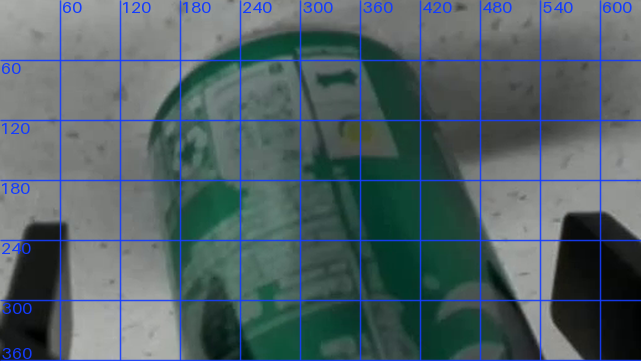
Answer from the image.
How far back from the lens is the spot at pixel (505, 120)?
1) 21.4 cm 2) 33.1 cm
1) 21.4 cm
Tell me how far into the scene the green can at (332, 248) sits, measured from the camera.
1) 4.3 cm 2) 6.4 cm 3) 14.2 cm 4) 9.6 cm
3) 14.2 cm
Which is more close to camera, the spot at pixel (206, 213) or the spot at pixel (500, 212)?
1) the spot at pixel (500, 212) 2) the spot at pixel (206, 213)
2) the spot at pixel (206, 213)
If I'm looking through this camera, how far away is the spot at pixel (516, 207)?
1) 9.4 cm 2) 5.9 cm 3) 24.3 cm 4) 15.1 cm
3) 24.3 cm
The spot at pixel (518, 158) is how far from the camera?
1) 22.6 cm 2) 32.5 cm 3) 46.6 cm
1) 22.6 cm
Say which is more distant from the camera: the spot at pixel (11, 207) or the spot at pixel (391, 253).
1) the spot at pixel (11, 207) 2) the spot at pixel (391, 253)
1) the spot at pixel (11, 207)
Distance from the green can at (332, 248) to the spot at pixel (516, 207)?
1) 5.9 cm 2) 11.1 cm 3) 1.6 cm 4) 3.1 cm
2) 11.1 cm
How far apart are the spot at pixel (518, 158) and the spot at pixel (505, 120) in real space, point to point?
1.5 cm
